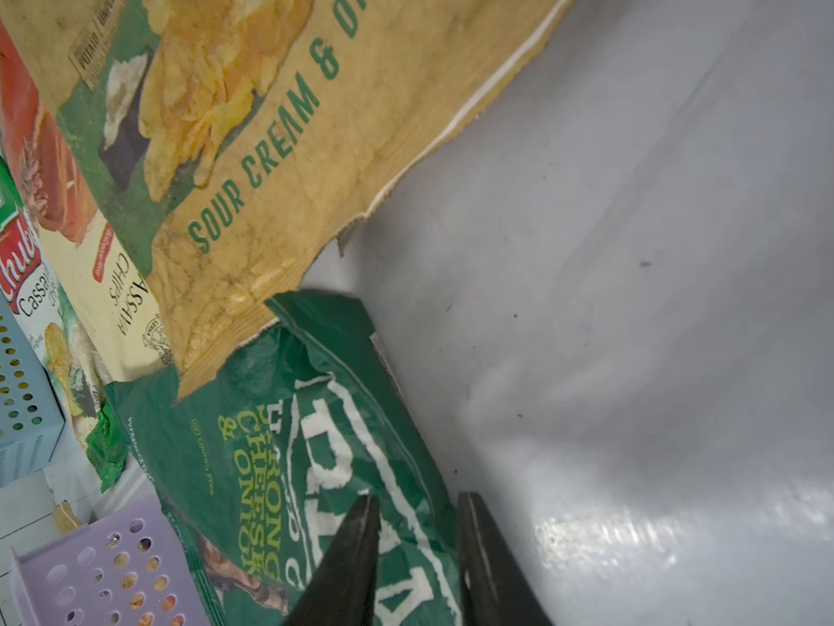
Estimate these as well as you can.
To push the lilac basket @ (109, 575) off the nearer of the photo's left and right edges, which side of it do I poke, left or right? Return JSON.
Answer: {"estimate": "right"}
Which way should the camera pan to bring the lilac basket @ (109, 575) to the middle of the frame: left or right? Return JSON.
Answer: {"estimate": "left"}
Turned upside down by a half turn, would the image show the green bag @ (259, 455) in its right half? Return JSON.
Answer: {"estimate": "yes"}
